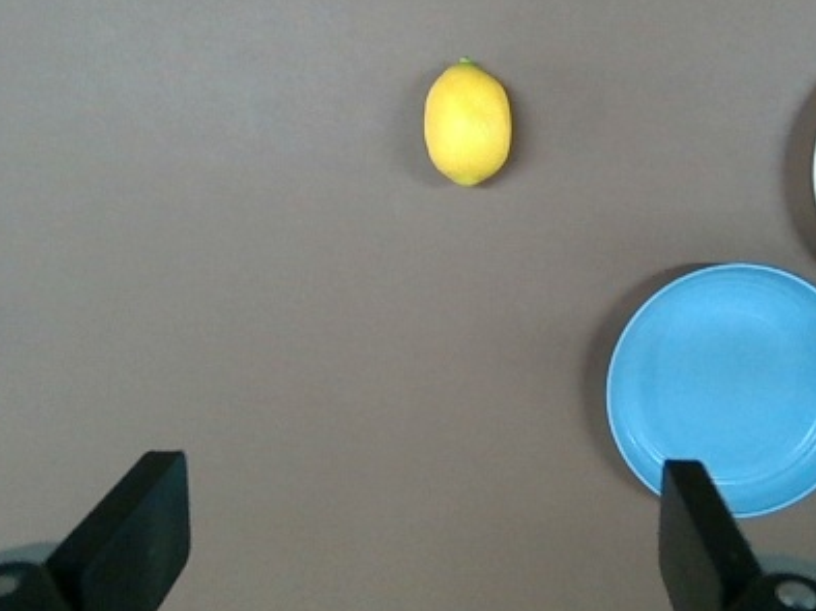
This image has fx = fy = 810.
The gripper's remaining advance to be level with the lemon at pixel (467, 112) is 40.6 cm.
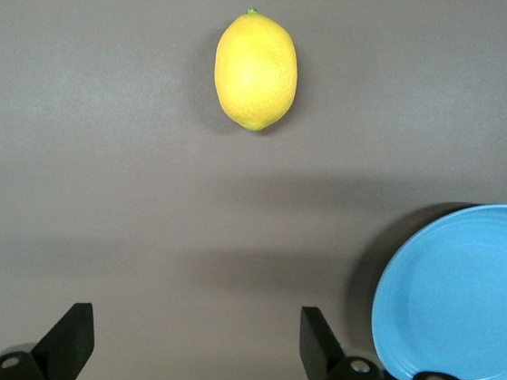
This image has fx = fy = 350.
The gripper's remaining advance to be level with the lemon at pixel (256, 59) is 9.2 cm.
